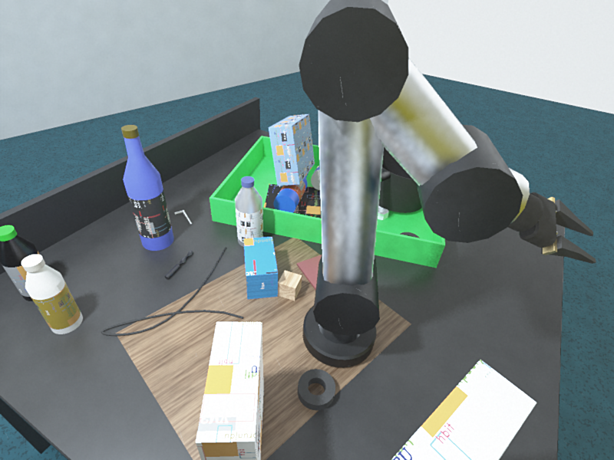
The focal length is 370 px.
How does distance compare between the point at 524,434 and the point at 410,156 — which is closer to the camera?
the point at 410,156

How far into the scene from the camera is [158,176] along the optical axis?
2.677 feet

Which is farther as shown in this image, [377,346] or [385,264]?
[385,264]

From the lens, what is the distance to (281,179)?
3.158ft

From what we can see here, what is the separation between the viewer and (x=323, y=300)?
1.941 ft

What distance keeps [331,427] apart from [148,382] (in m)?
0.325

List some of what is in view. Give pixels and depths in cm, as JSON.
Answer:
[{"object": "box", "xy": [233, 395], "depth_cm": 44.2}, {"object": "bottle", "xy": [51, 295], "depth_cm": 65.0}]

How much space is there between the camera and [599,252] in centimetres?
200.8

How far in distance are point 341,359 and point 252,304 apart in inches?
9.13

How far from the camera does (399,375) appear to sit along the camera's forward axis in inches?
26.98

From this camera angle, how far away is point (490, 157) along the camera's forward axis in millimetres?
424

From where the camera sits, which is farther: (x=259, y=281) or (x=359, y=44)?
(x=259, y=281)

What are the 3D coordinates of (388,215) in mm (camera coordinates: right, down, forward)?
(238, -41, 1071)

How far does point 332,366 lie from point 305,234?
36.6 cm

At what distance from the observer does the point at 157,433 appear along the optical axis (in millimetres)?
583

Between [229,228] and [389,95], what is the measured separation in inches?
27.11

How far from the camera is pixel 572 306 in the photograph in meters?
1.693

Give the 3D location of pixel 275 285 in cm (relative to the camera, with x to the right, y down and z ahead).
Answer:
(-6.8, 11.9, 78.9)
